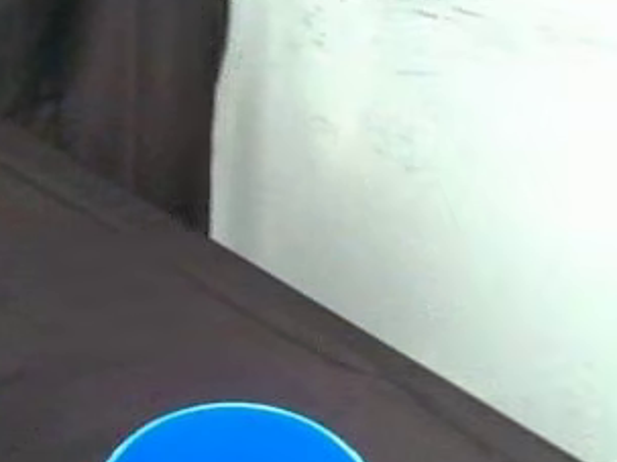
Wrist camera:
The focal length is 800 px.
Need the closer of the spot at pixel [337, 391] and the spot at pixel [581, 78] to the camera.
[a] the spot at pixel [337, 391] [b] the spot at pixel [581, 78]
a

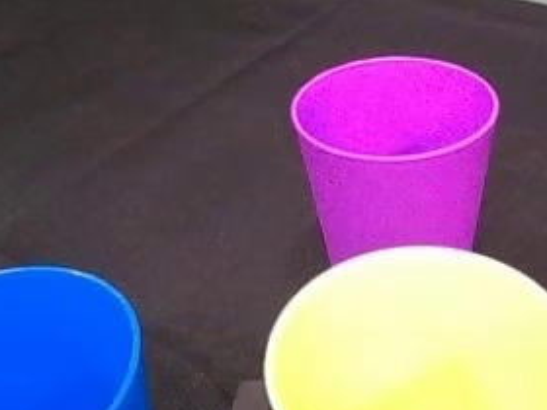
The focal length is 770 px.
Need the closer of the spot at pixel [370, 10] and the spot at pixel [317, 159] to the camera.
[a] the spot at pixel [317, 159] [b] the spot at pixel [370, 10]
a

